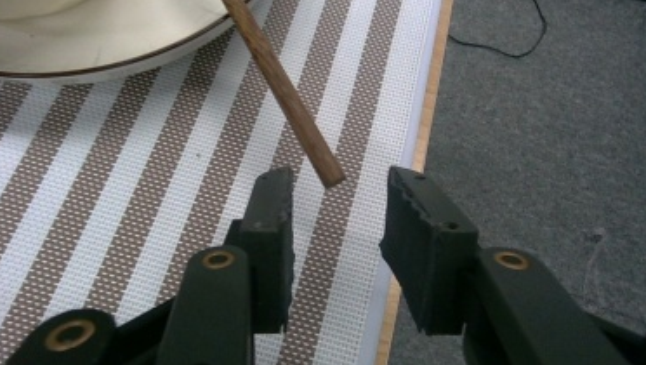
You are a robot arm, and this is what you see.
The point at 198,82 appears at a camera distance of 15 centimetres.
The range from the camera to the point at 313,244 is 14 centimetres.
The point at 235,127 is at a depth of 15 centimetres.
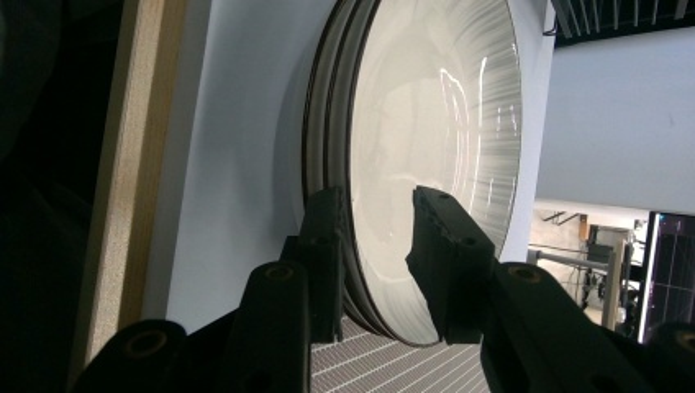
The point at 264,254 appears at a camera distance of 14 centimetres.
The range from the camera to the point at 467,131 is 23 centimetres.
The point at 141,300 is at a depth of 12 centimetres.
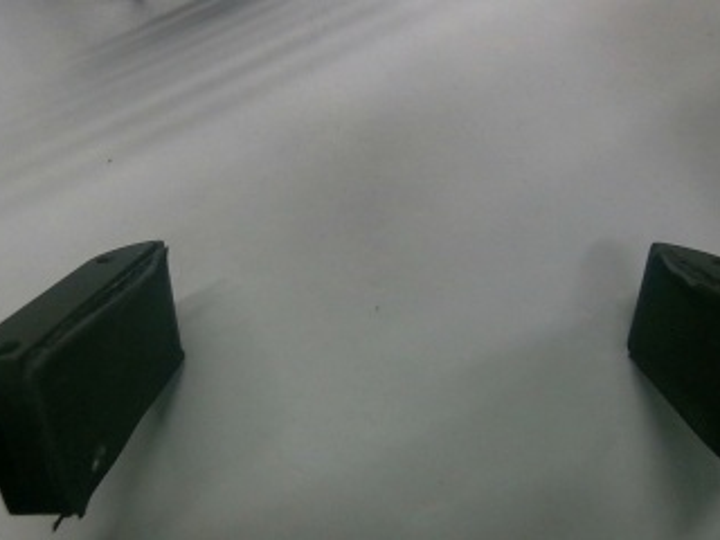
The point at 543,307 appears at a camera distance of 10 centimetres.
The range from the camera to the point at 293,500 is 9 centimetres.
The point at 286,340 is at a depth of 10 centimetres.
